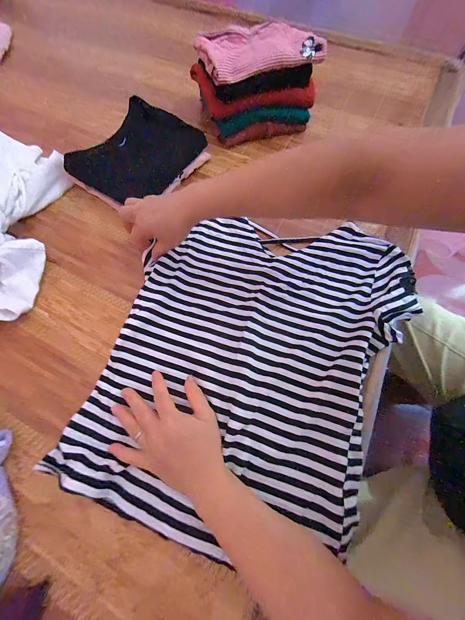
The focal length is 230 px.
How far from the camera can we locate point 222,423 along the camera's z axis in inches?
11.53

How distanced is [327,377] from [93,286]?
15.16 inches

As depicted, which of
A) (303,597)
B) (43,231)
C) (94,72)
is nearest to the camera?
(303,597)

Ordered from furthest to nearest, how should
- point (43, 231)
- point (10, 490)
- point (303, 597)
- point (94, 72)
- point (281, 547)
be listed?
point (94, 72), point (43, 231), point (10, 490), point (281, 547), point (303, 597)

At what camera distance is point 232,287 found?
36.6 cm

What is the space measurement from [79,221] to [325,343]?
18.70 inches

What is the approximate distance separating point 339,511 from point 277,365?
0.172 metres

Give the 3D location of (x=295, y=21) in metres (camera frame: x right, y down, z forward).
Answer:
(0.280, -1.271, 1.008)

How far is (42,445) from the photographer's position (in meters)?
0.288

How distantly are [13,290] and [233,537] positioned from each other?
45.2 centimetres

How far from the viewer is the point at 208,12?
0.682 m

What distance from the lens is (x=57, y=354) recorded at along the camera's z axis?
1.110 feet

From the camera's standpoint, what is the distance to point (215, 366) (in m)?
0.320

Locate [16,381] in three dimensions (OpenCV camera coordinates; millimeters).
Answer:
(-311, 103, 325)

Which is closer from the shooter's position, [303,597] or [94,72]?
[303,597]

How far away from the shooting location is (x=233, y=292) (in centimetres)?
36.2

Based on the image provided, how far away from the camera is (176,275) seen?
365 millimetres

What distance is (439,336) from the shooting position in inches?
16.91

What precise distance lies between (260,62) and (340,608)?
2.439 feet

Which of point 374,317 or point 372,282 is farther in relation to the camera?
point 372,282

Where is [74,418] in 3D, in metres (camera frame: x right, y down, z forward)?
(-0.201, 0.139, 0.286)

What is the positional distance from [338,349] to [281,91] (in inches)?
19.77
